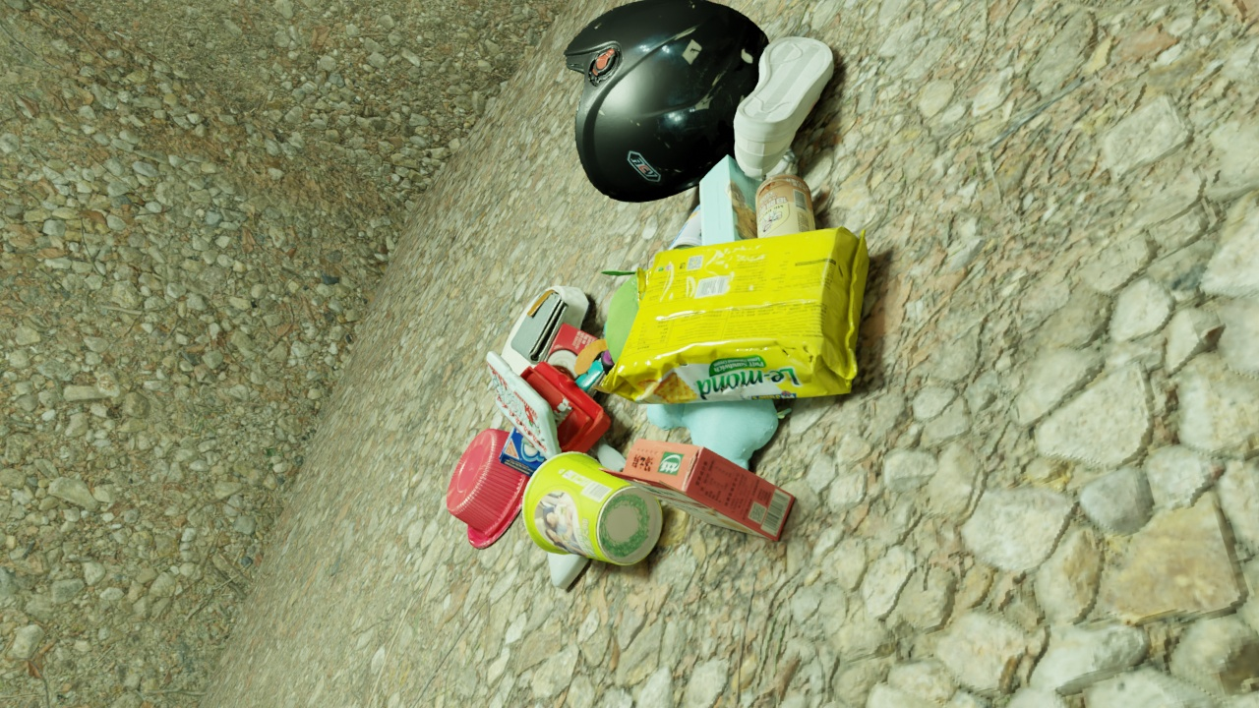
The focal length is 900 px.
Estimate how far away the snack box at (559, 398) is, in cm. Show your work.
Endpoints: (561, 323), (561, 452)
True span: about 17.7 cm
Apparent span = 452 - 323 = 129 px
Depth = focal length * true span / apparent span = 900 * 17.7 / 129 = 123.5 cm
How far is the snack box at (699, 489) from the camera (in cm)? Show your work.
Endpoints: (629, 448), (784, 526)
True span: about 14.8 cm
Apparent span = sqrt((784 - 629)^2 + (526 - 448)^2) = 174 px
Depth = focal length * true span / apparent span = 900 * 14.8 / 174 = 76.6 cm
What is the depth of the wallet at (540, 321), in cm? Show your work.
Endpoints: (556, 291), (521, 355)
True span: about 10.4 cm
Apparent span = sqrt((556 - 521)^2 + (355 - 291)^2) = 73 px
Depth = focal length * true span / apparent span = 900 * 10.4 / 73 = 128.2 cm
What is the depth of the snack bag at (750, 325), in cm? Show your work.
Endpoints: (599, 385), (856, 375)
True span: about 23.5 cm
Apparent span = sqrt((856 - 599)^2 + (385 - 375)^2) = 257 px
Depth = focal length * true span / apparent span = 900 * 23.5 / 257 = 82.3 cm
